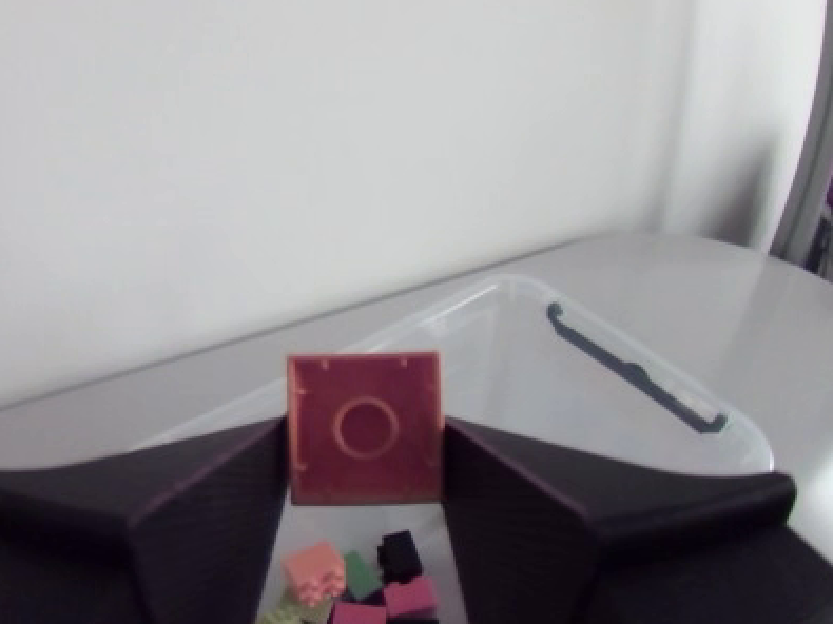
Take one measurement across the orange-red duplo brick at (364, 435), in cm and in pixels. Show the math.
Physical span: about 3.2 cm
Endpoints: (363, 355), (366, 503)
Span in the image = sqrt((366 - 363)^2 + (503 - 355)^2) = 148 px
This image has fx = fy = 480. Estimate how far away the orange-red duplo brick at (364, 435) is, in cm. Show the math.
Depth = focal length * physical span / span in the image = 480 * 3.2 / 148 = 10.4 cm
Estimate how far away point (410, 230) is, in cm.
54.0
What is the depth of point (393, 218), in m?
0.522
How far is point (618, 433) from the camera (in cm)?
23.6
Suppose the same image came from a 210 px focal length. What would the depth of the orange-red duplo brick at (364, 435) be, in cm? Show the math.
Depth = focal length * physical span / span in the image = 210 * 3.2 / 148 = 4.5 cm
